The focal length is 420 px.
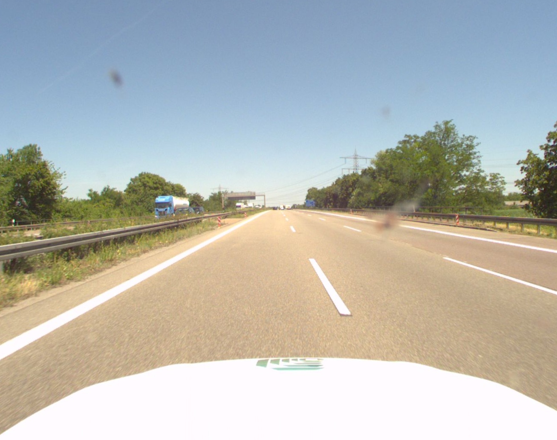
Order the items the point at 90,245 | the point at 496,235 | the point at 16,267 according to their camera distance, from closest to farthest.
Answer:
the point at 16,267 < the point at 90,245 < the point at 496,235

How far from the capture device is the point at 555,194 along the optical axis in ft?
97.1

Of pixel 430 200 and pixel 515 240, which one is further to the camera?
pixel 430 200

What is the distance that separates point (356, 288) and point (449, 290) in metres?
1.59

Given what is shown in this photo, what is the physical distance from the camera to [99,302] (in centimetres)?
688

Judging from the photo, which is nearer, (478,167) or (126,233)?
(126,233)

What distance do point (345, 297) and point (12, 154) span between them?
55.4 metres

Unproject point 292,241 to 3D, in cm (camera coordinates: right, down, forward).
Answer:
(61, 84, 1724)

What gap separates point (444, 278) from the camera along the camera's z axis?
329 inches

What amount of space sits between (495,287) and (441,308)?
2144 millimetres

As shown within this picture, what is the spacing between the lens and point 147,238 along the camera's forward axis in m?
17.9

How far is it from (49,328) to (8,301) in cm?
215

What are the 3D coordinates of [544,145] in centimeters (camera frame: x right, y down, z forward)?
(2073, -569, 3183)

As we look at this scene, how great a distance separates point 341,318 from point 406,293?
1.98 metres

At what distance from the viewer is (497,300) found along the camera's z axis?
256 inches

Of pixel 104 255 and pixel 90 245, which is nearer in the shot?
pixel 104 255

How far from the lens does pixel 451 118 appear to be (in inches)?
2256

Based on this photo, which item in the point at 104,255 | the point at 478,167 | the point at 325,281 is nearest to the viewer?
the point at 325,281

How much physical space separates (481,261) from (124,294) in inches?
331

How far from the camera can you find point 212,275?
9.21 metres

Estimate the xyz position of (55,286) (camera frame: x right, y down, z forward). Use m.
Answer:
(-4.41, 1.28, 8.40)

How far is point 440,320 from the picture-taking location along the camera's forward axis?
538cm

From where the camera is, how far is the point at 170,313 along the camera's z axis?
236 inches
